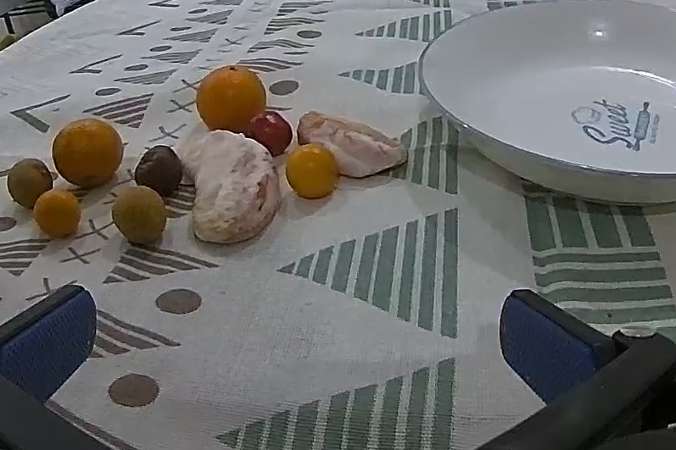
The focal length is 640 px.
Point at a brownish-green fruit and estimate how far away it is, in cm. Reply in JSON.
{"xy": [142, 218], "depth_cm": 27.9}
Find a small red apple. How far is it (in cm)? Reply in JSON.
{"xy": [269, 126], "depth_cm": 33.3}
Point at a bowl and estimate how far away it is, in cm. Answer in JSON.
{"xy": [627, 103], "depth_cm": 32.3}
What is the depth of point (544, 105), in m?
0.332
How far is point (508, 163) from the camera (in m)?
0.257
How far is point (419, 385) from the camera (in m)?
0.194
